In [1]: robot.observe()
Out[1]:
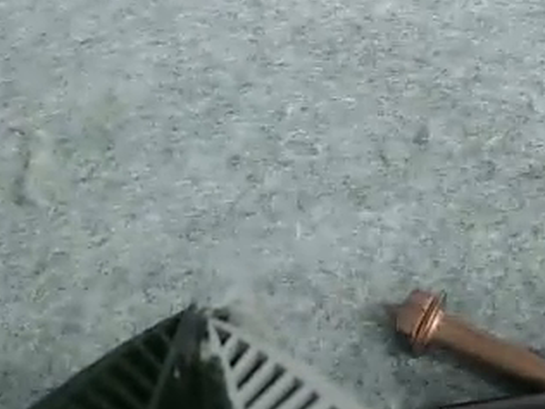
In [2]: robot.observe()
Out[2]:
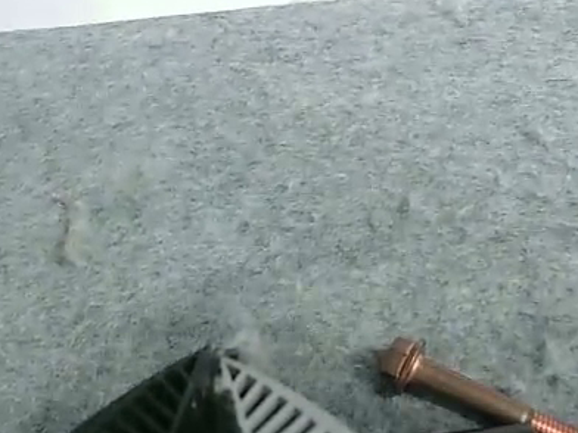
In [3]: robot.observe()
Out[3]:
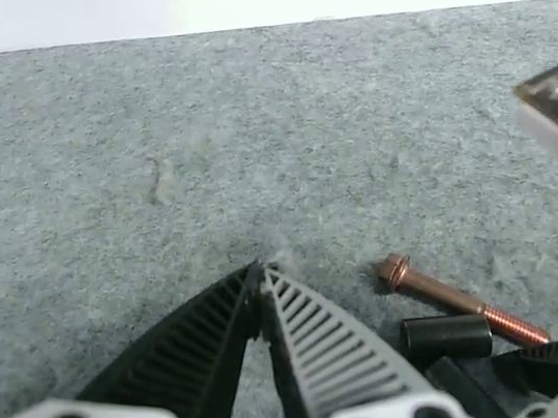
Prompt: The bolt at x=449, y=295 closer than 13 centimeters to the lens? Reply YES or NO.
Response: NO

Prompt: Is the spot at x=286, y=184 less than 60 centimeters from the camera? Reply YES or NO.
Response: YES

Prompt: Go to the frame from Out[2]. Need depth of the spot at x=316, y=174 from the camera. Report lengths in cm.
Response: ~30.6 centimeters

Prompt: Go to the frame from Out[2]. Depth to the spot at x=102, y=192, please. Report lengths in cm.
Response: ~30.5 centimeters

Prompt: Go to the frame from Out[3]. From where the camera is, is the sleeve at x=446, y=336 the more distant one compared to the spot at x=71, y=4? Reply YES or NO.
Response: NO

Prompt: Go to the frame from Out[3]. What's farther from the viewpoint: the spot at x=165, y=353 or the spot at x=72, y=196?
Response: The spot at x=72, y=196

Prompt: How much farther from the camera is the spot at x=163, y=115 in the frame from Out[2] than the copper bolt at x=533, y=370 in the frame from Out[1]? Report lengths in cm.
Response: 14.2 centimeters

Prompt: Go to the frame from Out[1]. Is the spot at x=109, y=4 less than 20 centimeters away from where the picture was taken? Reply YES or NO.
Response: NO

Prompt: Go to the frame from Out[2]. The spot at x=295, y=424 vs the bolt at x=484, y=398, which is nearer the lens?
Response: The spot at x=295, y=424

